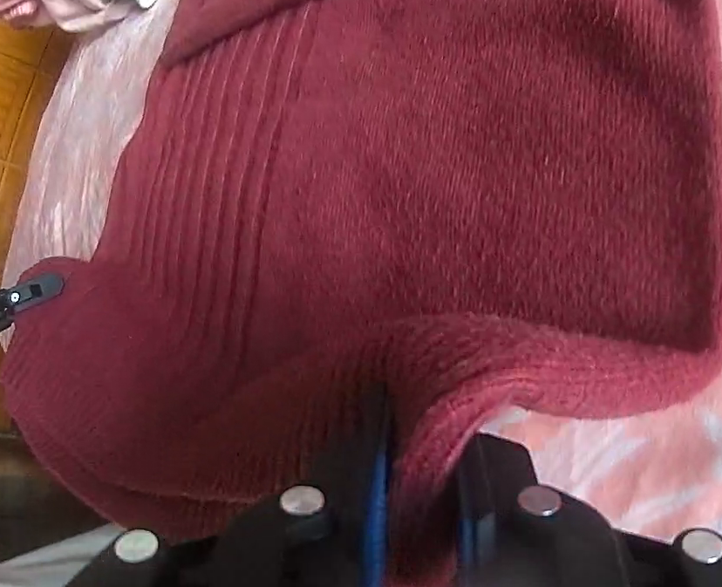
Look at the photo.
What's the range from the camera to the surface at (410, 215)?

approx. 24.7 cm

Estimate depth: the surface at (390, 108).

approx. 26.5 cm

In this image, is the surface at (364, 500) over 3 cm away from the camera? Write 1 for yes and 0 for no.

1

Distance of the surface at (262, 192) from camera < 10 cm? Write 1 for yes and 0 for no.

0

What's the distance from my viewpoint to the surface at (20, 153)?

approx. 169.4 cm

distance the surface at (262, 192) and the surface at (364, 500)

approx. 26.2 cm

